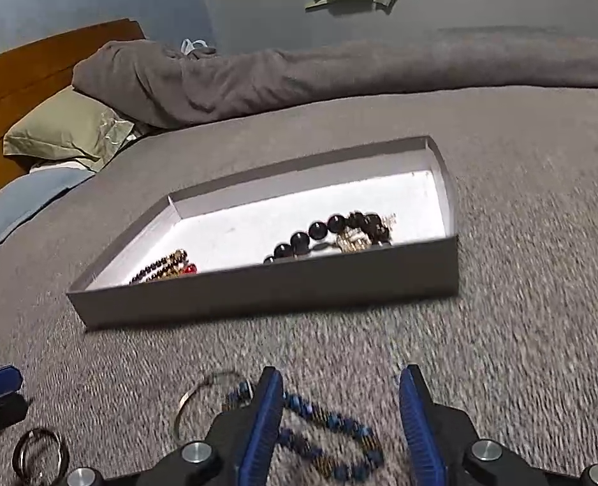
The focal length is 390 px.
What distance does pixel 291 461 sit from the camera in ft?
0.450

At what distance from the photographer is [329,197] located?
0.361 meters

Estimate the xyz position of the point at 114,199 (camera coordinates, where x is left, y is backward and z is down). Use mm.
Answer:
(333, -650, -84)

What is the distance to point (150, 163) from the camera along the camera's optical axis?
0.806 meters

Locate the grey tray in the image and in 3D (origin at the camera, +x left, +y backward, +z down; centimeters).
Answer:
(266, 293), at (1.9, -22.4, 2.8)

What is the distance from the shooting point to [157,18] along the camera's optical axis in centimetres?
182.5

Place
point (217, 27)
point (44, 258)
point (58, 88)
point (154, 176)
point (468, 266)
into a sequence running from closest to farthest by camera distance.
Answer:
point (468, 266), point (44, 258), point (154, 176), point (58, 88), point (217, 27)

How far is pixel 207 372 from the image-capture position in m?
0.198

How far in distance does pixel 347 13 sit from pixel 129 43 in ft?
4.460

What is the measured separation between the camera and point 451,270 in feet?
0.626

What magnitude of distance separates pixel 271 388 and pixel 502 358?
0.111 metres

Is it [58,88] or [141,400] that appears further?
[58,88]

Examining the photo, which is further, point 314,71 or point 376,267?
point 314,71

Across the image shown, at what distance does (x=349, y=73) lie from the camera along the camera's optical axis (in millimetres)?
797

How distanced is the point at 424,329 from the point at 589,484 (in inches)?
5.29

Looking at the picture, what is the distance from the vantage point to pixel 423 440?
0.080 metres

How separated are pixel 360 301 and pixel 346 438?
0.086 metres

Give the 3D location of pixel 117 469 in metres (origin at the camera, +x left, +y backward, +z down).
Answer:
(0.093, -0.156, 0.108)
